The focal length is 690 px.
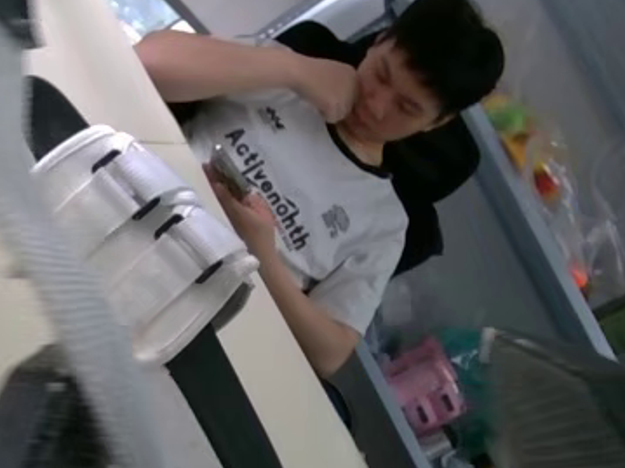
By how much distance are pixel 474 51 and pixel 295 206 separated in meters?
0.340

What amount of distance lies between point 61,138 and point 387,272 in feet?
2.865

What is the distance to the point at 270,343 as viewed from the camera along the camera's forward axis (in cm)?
60.7

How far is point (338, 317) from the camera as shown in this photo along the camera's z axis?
1108mm

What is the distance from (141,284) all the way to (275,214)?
29.71 inches

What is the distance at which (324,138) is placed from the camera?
3.677ft

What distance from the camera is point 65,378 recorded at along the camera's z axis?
0.240 feet

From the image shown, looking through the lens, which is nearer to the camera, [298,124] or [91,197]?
[91,197]

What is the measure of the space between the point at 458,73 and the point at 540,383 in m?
0.985

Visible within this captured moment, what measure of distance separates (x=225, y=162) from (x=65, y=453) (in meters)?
0.966

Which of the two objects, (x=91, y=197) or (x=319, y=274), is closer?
(x=91, y=197)

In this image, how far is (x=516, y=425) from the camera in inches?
3.83

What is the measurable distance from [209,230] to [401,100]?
2.573 feet

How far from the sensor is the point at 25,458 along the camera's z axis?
6.2 cm

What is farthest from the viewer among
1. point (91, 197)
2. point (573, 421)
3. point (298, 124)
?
point (298, 124)

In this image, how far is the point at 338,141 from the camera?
1132 millimetres

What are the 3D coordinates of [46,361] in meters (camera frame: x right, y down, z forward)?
(-0.031, 0.015, 0.075)

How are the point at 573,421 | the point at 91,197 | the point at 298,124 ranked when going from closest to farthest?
the point at 573,421 → the point at 91,197 → the point at 298,124

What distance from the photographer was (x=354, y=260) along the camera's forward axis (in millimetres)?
1124

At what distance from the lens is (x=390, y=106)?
1.065 meters

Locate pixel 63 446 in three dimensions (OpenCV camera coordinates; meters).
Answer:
(-0.026, 0.022, 0.067)

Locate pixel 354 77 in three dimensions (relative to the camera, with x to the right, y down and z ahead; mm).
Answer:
(60, -233, 1062)
